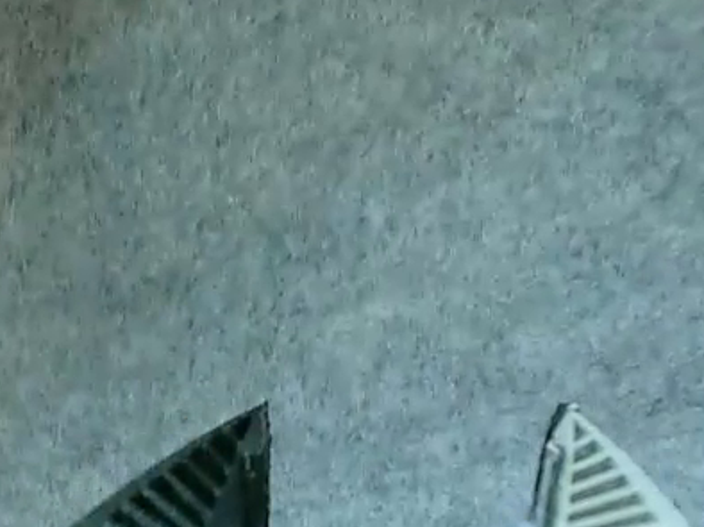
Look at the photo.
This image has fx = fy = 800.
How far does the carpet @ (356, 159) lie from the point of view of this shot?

25.0 centimetres

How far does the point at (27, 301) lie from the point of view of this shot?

31.0 centimetres

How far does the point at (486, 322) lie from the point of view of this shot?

23.3 centimetres

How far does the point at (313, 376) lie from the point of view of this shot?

25.7 centimetres

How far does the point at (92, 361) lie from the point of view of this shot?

29.7 centimetres

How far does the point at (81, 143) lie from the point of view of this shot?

29.7 centimetres

